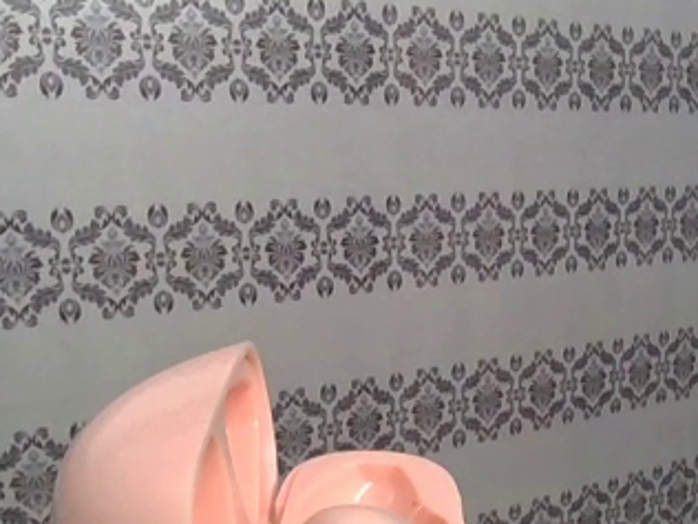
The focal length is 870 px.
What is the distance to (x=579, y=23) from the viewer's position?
72.9cm

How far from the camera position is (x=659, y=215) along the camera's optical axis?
0.794m

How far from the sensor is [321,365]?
632mm

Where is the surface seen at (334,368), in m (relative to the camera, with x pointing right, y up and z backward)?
(-0.010, -0.078, -0.637)

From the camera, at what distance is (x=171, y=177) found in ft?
1.866

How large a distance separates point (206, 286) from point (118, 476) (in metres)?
0.521

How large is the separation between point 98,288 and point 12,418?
9.5 centimetres

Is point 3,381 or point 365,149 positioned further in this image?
point 365,149

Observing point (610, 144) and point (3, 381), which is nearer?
point (3, 381)

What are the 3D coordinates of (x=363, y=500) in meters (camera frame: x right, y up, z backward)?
(0.002, -0.028, -0.099)

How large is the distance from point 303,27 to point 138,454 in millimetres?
565

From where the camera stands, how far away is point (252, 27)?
1.935 ft

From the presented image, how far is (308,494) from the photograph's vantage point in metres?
0.095

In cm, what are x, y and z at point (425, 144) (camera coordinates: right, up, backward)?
(5.7, 8.7, -66.3)

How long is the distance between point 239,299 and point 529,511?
33.5 cm

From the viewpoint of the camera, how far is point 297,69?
1.992 feet

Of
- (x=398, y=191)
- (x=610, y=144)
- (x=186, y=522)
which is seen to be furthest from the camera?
(x=610, y=144)

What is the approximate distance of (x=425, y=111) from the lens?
0.661 meters

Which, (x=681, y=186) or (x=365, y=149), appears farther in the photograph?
(x=681, y=186)

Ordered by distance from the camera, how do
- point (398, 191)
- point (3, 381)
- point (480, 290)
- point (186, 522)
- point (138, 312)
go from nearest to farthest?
point (186, 522), point (3, 381), point (138, 312), point (398, 191), point (480, 290)

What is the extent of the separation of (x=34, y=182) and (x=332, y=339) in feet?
0.756

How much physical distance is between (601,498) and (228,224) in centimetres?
44.4

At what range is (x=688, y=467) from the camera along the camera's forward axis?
0.843m
